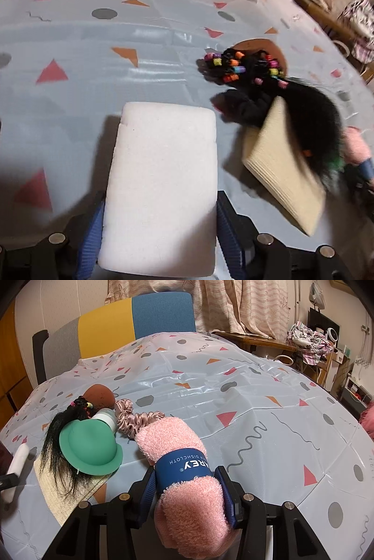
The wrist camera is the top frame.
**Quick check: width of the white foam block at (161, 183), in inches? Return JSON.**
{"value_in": 2}

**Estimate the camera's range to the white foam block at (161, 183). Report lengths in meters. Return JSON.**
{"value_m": 0.11}

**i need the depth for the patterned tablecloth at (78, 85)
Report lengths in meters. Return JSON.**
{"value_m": 0.16}

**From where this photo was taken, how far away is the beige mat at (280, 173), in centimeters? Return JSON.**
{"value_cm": 15}

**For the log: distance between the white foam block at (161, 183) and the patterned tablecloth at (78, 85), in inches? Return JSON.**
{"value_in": 4}

